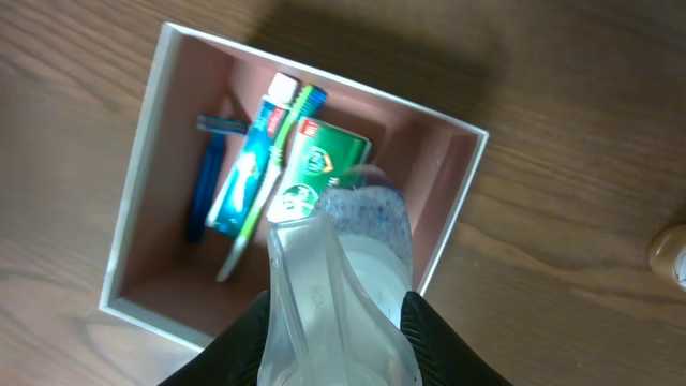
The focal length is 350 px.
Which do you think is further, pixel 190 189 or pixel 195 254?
pixel 195 254

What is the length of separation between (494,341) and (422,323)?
0.869 ft

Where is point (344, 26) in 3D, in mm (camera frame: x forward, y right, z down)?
(269, 4, -128)

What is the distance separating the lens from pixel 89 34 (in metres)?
0.298

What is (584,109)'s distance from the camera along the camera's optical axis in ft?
0.839

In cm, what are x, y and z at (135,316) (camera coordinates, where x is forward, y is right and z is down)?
(22.8, -13.5, 8.3)

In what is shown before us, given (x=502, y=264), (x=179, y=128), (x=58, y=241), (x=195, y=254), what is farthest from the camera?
(x=58, y=241)

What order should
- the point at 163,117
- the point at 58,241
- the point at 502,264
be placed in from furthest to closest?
the point at 58,241 > the point at 502,264 > the point at 163,117

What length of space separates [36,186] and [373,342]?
389 millimetres

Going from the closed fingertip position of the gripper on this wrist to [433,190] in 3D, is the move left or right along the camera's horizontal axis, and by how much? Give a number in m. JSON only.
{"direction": "right", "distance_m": 0.074}

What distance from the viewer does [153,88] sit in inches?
8.14

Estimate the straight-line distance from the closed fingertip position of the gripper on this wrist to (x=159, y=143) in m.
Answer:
0.186

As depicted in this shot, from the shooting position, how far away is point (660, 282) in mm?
267

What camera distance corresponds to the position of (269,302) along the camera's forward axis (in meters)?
0.084

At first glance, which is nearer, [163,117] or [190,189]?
[163,117]

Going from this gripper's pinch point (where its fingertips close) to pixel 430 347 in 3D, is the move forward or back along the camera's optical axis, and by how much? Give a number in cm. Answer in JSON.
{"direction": "back", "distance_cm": 2.8}

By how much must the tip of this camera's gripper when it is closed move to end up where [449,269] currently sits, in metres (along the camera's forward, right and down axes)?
(0.193, 0.091, 0.030)

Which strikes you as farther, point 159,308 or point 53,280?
point 53,280

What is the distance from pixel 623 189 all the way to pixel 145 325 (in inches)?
13.97

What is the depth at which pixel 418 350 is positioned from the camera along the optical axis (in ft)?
0.245

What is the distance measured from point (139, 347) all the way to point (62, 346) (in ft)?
0.290

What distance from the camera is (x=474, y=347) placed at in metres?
0.296

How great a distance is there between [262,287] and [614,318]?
0.291m

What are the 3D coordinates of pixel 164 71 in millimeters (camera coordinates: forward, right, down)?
(206, -104, -72)

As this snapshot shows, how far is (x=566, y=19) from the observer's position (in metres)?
0.248

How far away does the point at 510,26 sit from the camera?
10.00 inches

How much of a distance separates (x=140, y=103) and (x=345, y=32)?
0.187m
